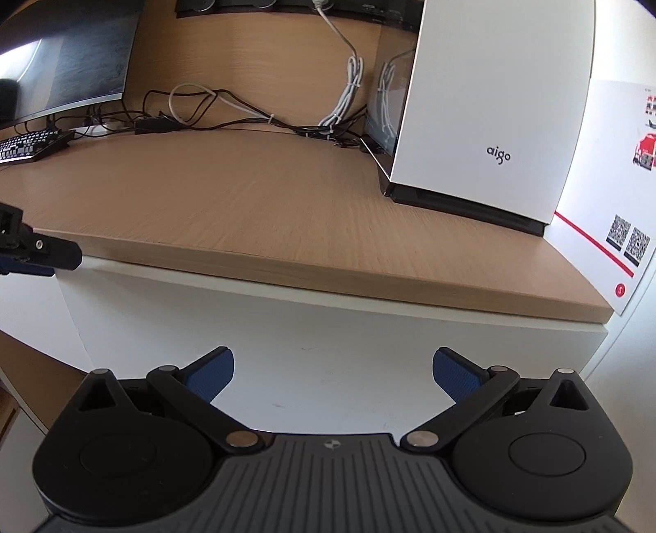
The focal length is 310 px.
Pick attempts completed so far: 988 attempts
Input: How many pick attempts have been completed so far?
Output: So far, 988 attempts have been completed.
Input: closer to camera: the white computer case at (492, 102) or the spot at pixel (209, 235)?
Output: The spot at pixel (209, 235) is closer.
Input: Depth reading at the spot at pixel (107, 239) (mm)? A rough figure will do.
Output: That's 154 millimetres.
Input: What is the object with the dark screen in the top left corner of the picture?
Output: It is a monitor.
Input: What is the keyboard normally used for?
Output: It is used for typing text and commands into a computer.
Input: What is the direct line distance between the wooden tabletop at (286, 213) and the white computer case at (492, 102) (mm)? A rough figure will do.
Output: That's roughly 223 millimetres.
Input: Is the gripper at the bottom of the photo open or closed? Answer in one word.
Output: Open
